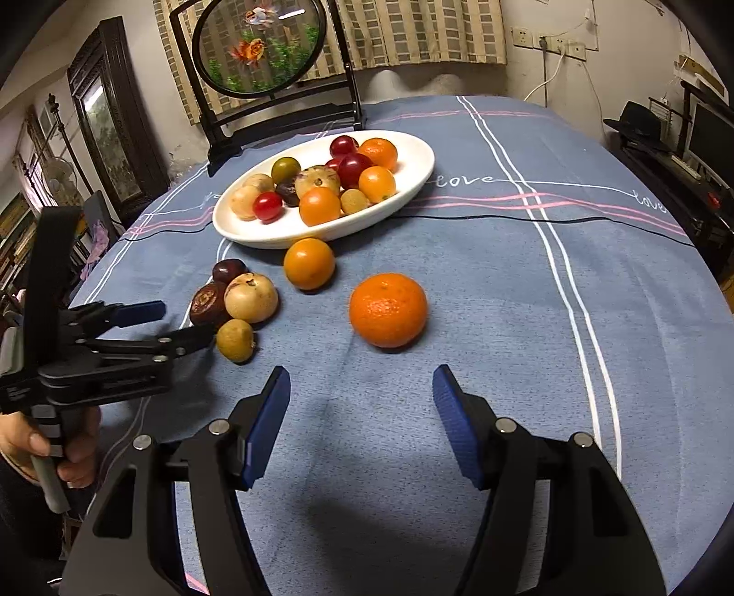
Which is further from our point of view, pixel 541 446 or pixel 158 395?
pixel 158 395

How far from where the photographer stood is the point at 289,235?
20.6cm

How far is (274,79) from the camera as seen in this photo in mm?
429

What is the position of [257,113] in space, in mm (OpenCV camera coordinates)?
(-506, -882, 1059)

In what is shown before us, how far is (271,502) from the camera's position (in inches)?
4.40

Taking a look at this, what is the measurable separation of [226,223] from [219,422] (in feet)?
0.85

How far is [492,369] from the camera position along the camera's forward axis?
140 millimetres

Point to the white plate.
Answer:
(412, 183)

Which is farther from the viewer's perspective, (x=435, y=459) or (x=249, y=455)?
(x=435, y=459)

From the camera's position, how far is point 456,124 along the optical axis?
0.38 metres

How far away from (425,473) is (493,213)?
0.687 ft

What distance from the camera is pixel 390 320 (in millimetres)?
145

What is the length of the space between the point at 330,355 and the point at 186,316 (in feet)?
0.51

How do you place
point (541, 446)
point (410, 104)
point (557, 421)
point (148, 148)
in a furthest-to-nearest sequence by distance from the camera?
point (148, 148) > point (410, 104) > point (557, 421) > point (541, 446)

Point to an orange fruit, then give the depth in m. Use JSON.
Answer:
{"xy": [309, 263], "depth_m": 0.192}

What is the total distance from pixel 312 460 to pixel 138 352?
0.370ft

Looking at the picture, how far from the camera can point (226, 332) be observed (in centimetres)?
16.9

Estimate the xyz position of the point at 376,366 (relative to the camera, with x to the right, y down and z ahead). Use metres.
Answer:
(0.007, 0.038, 0.157)

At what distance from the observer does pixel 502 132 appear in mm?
338
